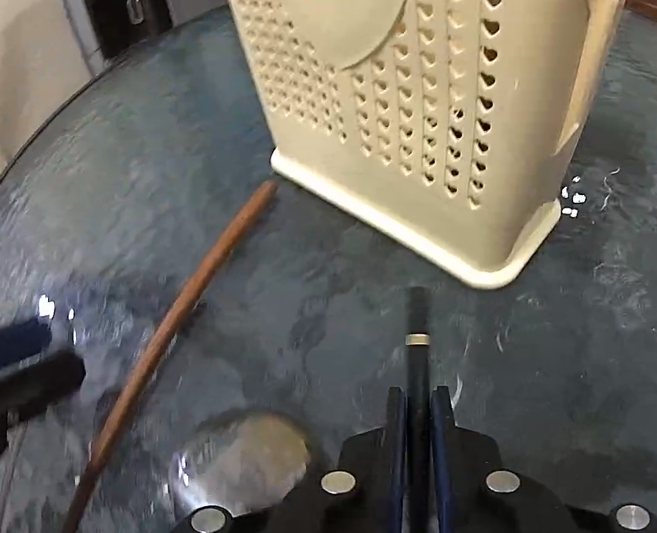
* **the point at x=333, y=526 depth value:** 68mm
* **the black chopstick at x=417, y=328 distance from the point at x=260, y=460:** 72mm
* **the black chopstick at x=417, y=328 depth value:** 148mm
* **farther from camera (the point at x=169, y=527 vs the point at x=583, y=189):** The point at x=583, y=189
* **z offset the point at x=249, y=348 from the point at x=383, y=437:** 63mm
